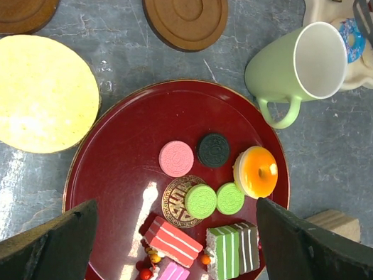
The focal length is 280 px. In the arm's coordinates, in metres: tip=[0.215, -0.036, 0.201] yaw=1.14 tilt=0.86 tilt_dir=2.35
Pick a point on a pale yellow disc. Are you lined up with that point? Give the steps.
Pale yellow disc: at (34, 92)
Going straight down, the gripper lands at: (114, 174)
Error right in the picture: about -0.078 m
Error up in the picture: about 0.081 m
Picture right, in the arm's axes = (cos(yaw), sin(yaw)) = (cos(1.14), sin(1.14)) = (0.418, 0.909)
Picture up, in the arm's axes = (-sin(yaw), cos(yaw)) = (-0.909, 0.418)
Move = error right * picture right + error up * picture up = -0.078 * (0.418, 0.909) + 0.081 * (-0.909, 0.418) = (-0.106, -0.037) m
New position = tip + move = (0.215, -0.036) + (-0.106, -0.037) = (0.109, -0.073) m
Length of the move = sqrt((-0.106)^2 + (-0.037)^2) = 0.112 m
Lined up (within 0.02 m)? 0.112 >= 0.02, so no
